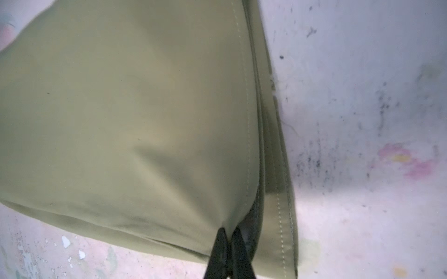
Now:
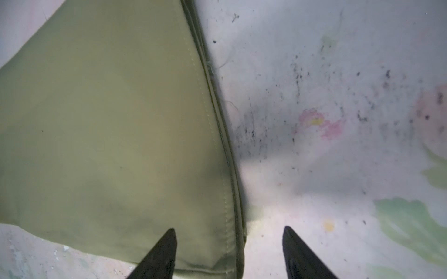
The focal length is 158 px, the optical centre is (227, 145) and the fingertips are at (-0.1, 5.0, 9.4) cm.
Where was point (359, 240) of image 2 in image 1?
out of view
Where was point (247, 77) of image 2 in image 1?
[319, 101]
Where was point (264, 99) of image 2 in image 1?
[337, 127]
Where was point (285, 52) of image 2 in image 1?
[371, 77]
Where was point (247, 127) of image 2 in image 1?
[311, 155]
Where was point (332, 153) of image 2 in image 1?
[415, 195]
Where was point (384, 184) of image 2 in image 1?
out of view
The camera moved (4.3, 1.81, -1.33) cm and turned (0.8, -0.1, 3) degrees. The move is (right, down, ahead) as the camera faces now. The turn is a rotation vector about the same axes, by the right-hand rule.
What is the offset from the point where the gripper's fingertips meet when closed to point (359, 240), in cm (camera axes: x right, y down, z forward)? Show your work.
Match in image 1: out of view, so can't triangulate
Depth ≈ 10.9 cm
Right of the camera ≈ 9.2 cm
Down from the camera ≈ 6.1 cm
From the fingertips = (right, down, depth) - fingertips = (9.2, 6.1, 10.9) - (-0.1, 5.0, 9.4) = (9.3, 1.1, 1.5) cm
Between the fingers? no
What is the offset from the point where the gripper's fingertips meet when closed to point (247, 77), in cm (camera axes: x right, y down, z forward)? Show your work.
Match in image 1: (319, 101)
Lens distortion: small
With the camera's turn undone = (319, 101) rotated by (-0.8, 0.1, -3) degrees = (317, 99)
Parallax in x = 317 - 247 = 70 px
Pixels from centre = 317 - 227 = 90 px
Depth = (focal length × move right - pixels from centre × move ahead) / parallax = (158 × 4.3 - 90 × (-1.33)) / 70 = (679.4 - (-119.7)) / 70 = 799.1 / 70 = 11.4 cm
Right of the camera ≈ 1.5 cm
Down from the camera ≈ -4.6 cm
From the fingertips = (right, down, depth) - fingertips = (1.5, -4.6, 11.4) - (-0.1, 5.0, 9.4) = (1.6, -9.6, 2.0) cm
Between the fingers? no
